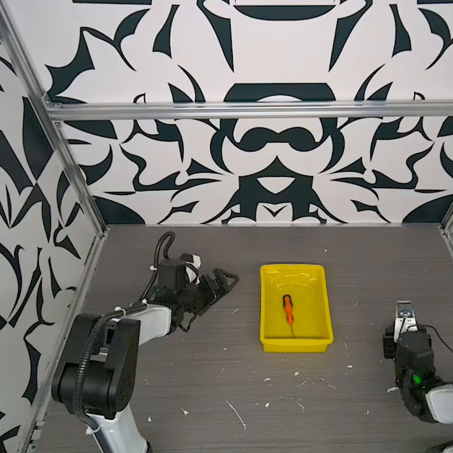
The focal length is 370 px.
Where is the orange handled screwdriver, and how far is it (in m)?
(287, 299), 1.024 m
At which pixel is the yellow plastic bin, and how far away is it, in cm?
(306, 284), 108.1 cm
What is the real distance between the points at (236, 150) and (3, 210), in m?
0.60
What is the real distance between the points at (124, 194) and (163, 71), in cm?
43.2
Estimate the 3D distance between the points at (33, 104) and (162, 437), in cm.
87.0
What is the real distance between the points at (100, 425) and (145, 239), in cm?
82.0
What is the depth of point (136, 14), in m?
0.80
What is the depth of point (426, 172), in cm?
113.0
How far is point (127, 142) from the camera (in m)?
1.05
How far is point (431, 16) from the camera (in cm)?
80.9
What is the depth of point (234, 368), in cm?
92.1
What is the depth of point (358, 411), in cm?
85.7
